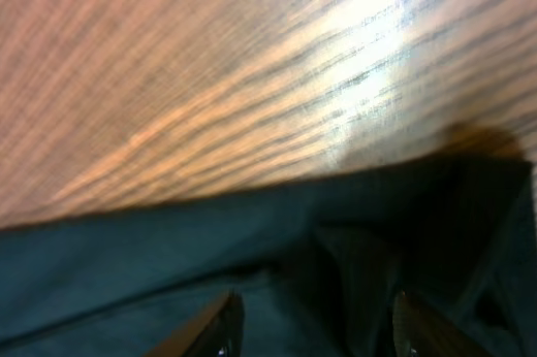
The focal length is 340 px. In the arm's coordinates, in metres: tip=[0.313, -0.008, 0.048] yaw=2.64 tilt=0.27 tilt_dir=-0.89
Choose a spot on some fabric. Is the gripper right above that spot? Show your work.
Fabric: pixel (417, 227)
Spot straight below the gripper: (349, 226)
Gap right in the image ≈ 0.029 m
Gap up in the image ≈ 0.003 m
Image right, in the arm's axes = (cos(yaw), sin(yaw)) = (cos(2.64), sin(2.64)) = (-0.877, 0.481)
Image up, in the arm's axes = (-sin(yaw), cos(yaw)) = (-0.481, -0.877)
Move = gap right * image right + gap up * image up = 0.029 * (-0.877, 0.481) + 0.003 * (-0.481, -0.877) = (-0.027, 0.011) m
Target = tip + move = (0.313, -0.008) + (-0.027, 0.011) = (0.286, 0.003) m
Distance to move = sqrt((-0.027)^2 + 0.011^2) = 0.029 m
Lined up (within 0.02 m)? 0.029 >= 0.02, so no
